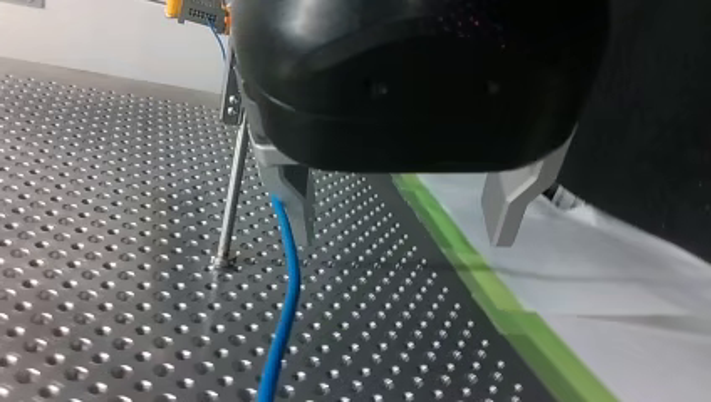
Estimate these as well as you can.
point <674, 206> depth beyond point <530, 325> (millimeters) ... 267
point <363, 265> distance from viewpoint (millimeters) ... 406
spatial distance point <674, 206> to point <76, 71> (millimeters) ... 769
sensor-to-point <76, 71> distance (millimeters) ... 619
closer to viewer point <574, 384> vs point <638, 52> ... point <574, 384>
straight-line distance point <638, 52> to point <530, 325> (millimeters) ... 500
